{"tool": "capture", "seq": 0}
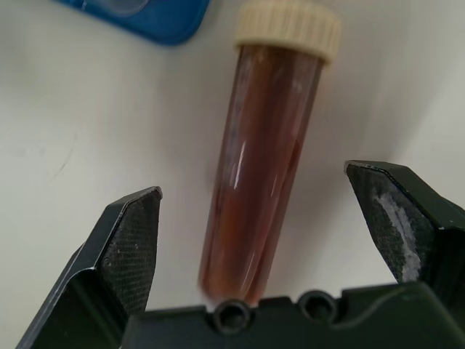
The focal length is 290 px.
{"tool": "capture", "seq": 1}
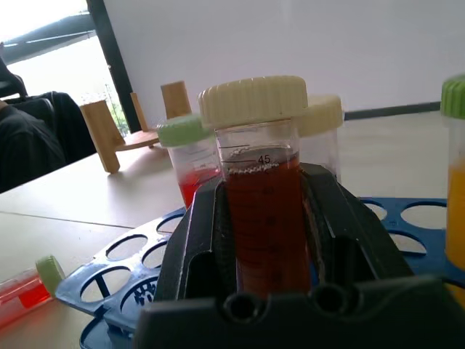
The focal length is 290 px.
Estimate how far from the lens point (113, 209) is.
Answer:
That's 42cm.
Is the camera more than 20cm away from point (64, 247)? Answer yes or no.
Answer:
Yes.
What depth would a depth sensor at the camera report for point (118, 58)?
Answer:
Maybe 104cm.
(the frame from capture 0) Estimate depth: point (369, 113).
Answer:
Roughly 10cm from the viewpoint.
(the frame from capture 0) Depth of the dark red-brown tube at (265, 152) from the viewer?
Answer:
About 9cm.
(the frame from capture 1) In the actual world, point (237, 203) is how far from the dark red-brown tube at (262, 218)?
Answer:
That's roughly 1cm.
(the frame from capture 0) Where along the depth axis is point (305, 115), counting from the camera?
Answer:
Estimated at 9cm.
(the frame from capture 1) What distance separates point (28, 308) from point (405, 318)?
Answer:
approx 28cm
